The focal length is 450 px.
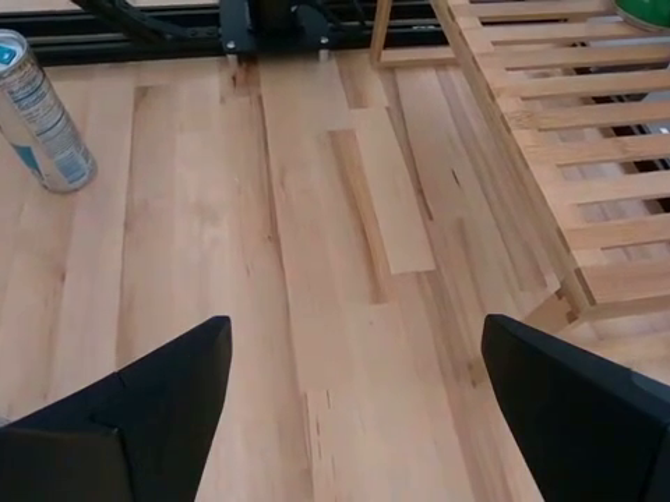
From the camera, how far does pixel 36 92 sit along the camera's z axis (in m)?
0.329

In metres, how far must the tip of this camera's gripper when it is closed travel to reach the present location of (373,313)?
0.273

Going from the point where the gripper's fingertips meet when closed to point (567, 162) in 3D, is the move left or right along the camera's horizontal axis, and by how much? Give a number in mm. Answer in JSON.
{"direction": "right", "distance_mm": 122}

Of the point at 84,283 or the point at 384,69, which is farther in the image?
the point at 384,69

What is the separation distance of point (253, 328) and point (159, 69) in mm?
332

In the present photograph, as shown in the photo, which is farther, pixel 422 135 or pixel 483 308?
pixel 422 135

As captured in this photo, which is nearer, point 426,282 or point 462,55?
point 462,55

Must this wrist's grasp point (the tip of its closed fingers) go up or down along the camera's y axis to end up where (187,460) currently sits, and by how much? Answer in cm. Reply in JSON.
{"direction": "down", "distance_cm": 1.8}

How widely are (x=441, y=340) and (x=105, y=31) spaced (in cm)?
50.0

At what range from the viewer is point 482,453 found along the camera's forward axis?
0.331 metres

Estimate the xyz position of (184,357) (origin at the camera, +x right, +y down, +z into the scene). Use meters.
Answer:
(-0.027, 0.019, 0.080)

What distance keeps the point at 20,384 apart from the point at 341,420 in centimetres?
24.1

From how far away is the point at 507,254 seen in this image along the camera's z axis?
1.378ft

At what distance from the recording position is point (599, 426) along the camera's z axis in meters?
0.070

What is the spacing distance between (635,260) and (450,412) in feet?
0.582

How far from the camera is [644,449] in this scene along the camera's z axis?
6.2 cm

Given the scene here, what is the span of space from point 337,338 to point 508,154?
19.0 centimetres

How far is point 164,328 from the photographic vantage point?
357 millimetres

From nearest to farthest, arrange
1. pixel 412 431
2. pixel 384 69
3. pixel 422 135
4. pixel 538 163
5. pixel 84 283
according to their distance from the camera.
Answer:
pixel 538 163
pixel 412 431
pixel 84 283
pixel 422 135
pixel 384 69

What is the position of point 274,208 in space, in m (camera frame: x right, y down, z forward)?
(-0.057, -0.040, 0.423)

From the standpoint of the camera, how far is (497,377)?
0.100 meters

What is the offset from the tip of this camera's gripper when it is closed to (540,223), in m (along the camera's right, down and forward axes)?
(0.103, -0.034, 0.134)

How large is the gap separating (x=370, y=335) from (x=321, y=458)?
0.101 m

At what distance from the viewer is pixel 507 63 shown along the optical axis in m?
0.293

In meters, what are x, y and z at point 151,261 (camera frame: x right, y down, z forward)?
(-0.159, 0.009, 0.385)

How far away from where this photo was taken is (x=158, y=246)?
39.3 centimetres

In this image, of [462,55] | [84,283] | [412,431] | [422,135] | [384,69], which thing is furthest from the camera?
[384,69]
